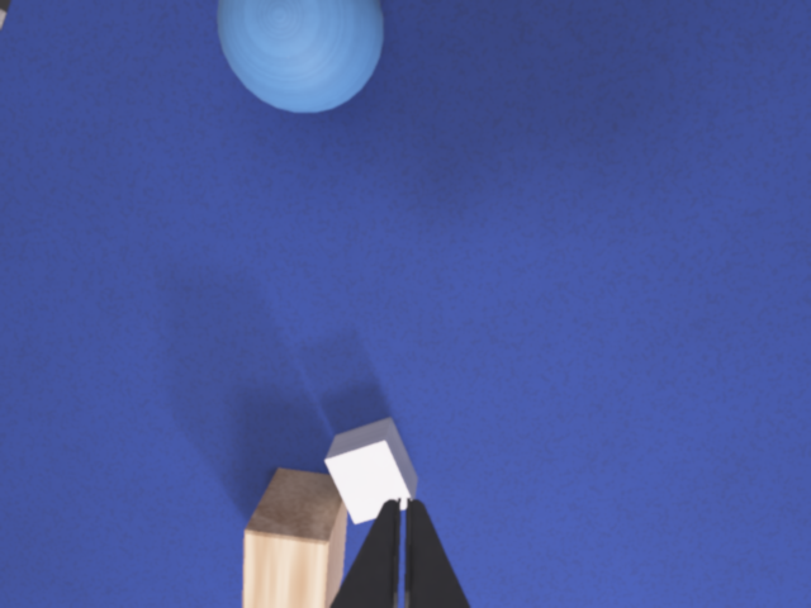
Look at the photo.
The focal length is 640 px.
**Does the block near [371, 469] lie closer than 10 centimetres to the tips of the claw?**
no

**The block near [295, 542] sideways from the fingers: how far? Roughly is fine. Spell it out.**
five centimetres to the left

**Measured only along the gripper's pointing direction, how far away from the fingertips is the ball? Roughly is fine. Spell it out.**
fourteen centimetres

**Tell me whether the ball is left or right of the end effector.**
left

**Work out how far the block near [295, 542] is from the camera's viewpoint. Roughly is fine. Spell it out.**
thirty centimetres

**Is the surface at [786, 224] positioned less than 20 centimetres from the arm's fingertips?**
no

